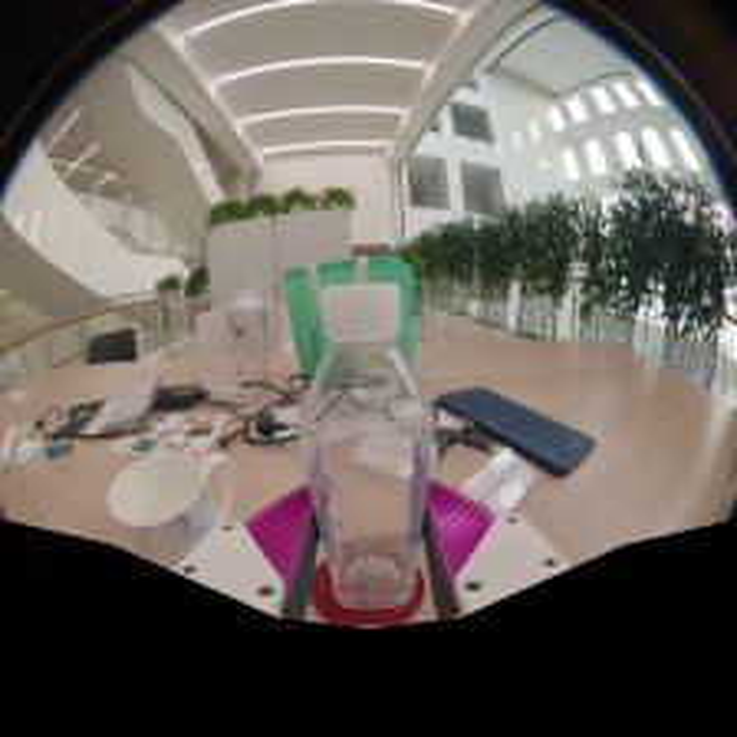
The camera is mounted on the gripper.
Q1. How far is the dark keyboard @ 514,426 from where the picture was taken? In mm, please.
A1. 388 mm.

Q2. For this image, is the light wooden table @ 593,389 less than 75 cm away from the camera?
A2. Yes.

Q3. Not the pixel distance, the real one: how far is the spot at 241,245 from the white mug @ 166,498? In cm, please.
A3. 304.5 cm.

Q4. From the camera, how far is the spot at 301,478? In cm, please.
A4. 31.7 cm.

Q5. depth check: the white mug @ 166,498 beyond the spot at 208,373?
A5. No.

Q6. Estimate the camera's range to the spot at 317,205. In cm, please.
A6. 274.8 cm.

